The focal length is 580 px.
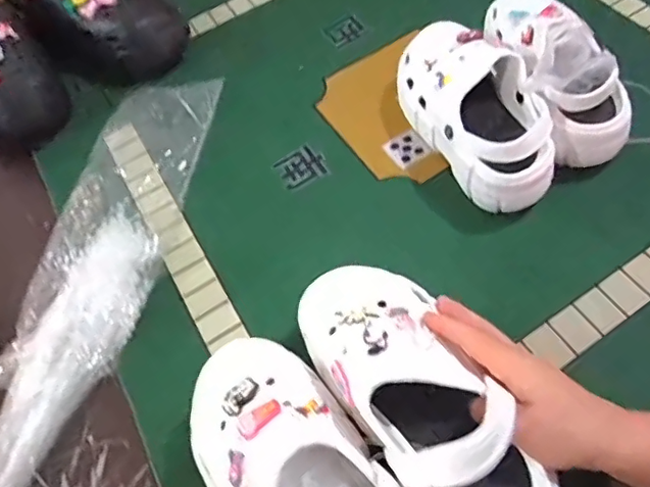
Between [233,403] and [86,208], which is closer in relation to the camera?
[233,403]

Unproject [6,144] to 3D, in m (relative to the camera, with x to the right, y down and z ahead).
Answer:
(-0.384, -0.123, 0.748)

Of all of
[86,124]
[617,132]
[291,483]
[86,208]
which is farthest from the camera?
[86,124]

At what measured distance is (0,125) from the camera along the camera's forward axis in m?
0.732

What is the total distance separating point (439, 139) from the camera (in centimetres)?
60.1

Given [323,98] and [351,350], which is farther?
[323,98]

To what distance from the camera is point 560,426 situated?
368 mm

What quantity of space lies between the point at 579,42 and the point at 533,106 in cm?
8.0

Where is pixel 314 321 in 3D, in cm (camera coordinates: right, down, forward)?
(-0.6, 6.3, 48.3)

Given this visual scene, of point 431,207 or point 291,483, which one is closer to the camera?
point 291,483

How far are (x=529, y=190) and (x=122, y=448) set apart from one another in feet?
1.457

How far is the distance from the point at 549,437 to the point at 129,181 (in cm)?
53.7

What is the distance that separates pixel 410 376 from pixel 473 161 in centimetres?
24.2

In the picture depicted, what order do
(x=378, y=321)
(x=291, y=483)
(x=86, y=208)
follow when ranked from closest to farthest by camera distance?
(x=291, y=483) < (x=378, y=321) < (x=86, y=208)

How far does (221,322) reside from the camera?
592mm

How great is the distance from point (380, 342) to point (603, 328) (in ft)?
0.748

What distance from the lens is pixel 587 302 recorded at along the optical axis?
518mm

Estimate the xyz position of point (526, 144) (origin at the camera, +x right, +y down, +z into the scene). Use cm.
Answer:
(19.5, -9.6, 53.3)

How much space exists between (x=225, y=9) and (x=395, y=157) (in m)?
0.388

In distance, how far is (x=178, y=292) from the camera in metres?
0.618

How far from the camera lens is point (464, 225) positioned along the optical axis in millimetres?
595

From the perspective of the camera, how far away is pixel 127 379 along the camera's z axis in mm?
572

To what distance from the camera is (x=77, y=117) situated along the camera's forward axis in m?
0.791
